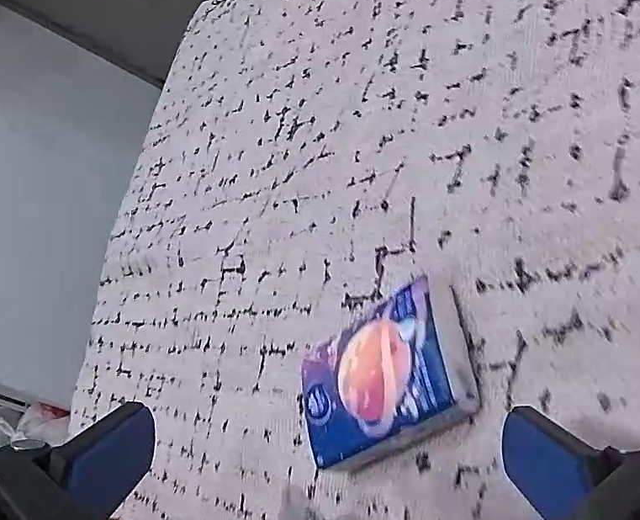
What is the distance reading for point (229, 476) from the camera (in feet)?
0.994

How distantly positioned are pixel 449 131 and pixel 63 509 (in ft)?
0.738

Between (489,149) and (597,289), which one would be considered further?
(489,149)

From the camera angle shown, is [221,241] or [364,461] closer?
[364,461]

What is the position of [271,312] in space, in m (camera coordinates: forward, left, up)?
(0.321, 0.025, -0.027)

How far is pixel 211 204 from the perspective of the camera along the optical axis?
441mm

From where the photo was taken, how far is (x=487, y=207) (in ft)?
0.736

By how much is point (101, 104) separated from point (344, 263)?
4.760ft

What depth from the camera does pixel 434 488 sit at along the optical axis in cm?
19.9

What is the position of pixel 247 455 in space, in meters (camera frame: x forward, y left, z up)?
(0.296, 0.035, -0.096)

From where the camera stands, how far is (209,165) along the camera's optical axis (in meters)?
0.471

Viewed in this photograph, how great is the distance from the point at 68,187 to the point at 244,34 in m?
1.102

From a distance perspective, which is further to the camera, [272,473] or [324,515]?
[272,473]

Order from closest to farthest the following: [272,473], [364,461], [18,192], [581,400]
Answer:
[581,400]
[364,461]
[272,473]
[18,192]

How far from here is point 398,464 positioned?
0.713 ft

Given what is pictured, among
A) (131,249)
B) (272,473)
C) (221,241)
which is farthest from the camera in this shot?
(131,249)

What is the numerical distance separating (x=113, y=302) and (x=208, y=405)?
0.229 m

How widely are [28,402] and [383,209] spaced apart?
1.404 metres

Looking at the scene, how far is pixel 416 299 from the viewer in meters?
0.214

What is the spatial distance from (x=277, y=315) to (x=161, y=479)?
148 mm

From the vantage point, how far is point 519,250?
204 millimetres

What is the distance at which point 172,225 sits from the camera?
0.477m

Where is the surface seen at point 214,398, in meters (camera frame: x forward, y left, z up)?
(0.339, 0.059, -0.076)
